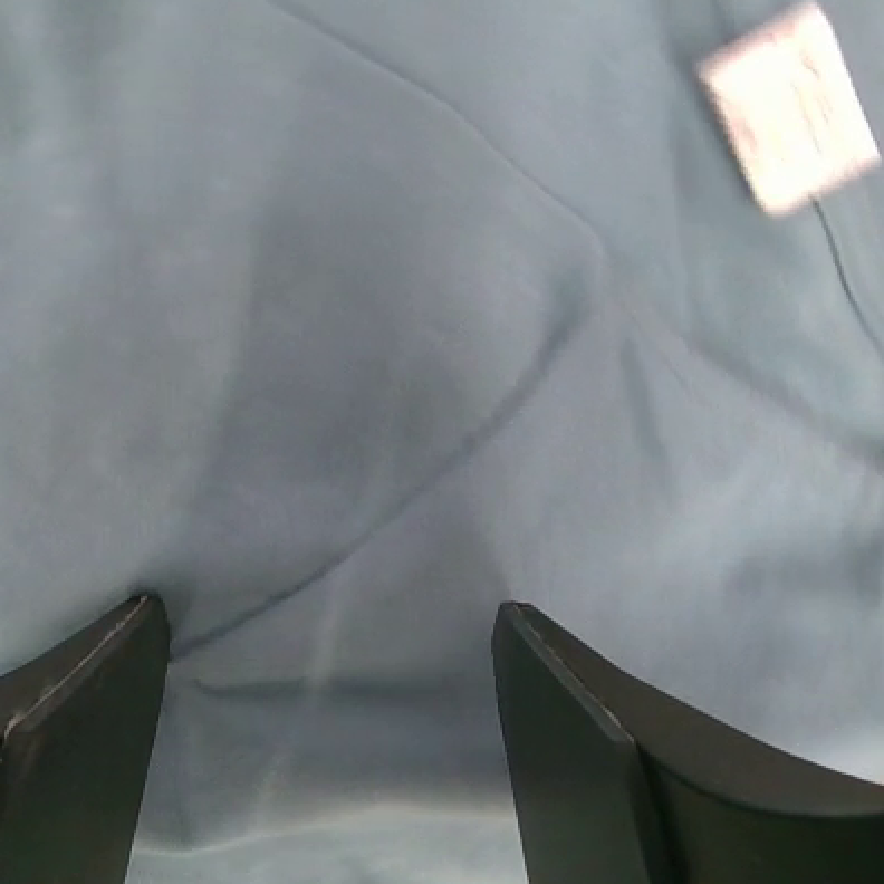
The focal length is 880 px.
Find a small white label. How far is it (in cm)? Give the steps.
Pixel: (784, 92)
Opposite edges: (756, 32), (829, 190)
Size in the image = sqrt((829 - 756)^2 + (190 - 32)^2) = 174 px
Actual size: about 3.0 cm
Depth = focal length * actual size / size in the image = 880 * 3.0 / 174 = 15.2 cm
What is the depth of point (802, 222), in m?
0.158
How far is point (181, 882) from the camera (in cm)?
16.4
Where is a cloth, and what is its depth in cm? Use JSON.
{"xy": [342, 315], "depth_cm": 14.8}
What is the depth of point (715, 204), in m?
0.155
